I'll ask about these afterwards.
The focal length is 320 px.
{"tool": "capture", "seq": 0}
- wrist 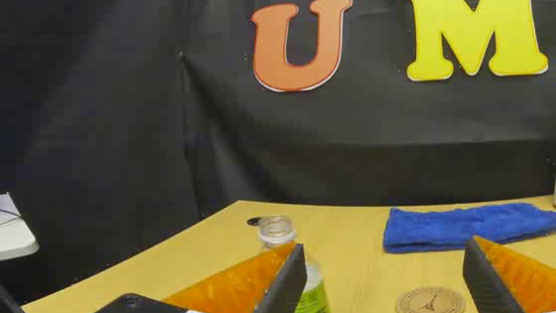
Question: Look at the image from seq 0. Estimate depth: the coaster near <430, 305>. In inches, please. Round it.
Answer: 12 in

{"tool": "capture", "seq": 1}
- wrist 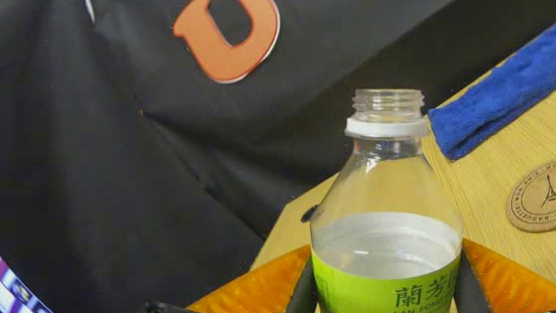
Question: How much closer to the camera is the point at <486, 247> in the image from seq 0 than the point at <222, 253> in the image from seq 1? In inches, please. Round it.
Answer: 26 in

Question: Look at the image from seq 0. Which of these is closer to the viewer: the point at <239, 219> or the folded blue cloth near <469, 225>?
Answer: the folded blue cloth near <469, 225>

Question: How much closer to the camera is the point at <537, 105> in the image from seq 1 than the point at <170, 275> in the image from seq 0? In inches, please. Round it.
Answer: 7 in

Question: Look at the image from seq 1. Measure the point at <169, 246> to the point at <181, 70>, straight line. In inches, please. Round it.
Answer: 19 in

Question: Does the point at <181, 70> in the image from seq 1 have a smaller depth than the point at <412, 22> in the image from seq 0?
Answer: no

